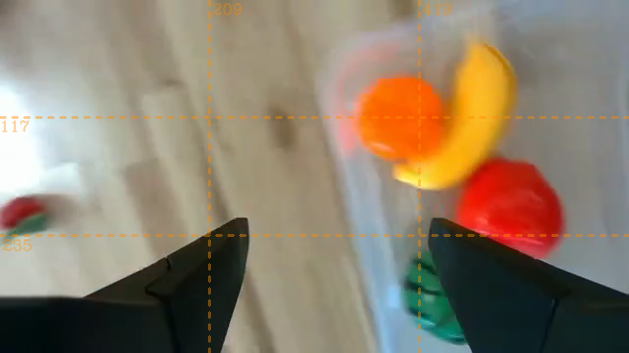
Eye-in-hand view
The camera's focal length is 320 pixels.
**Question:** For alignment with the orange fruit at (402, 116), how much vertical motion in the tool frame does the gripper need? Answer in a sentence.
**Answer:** In the wrist camera image, the vertical offset of the orange fruit at (402, 116) from the gripper's pointing line is 1.0 inches up.

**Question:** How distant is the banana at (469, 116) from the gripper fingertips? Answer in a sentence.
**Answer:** The Euclidean distance from the gripper fingertips to the banana at (469, 116) is 4.6 inches.

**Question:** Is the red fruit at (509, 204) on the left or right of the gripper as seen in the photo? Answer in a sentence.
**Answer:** For alignment with the red fruit at (509, 204), the direction of travel is right.

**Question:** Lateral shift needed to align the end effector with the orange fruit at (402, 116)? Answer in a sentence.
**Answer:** Relative to the jaws, the side-to-side position of the orange fruit at (402, 116) is 1.6 inches to the right.

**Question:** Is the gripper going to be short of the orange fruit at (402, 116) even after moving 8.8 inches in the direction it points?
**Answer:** no

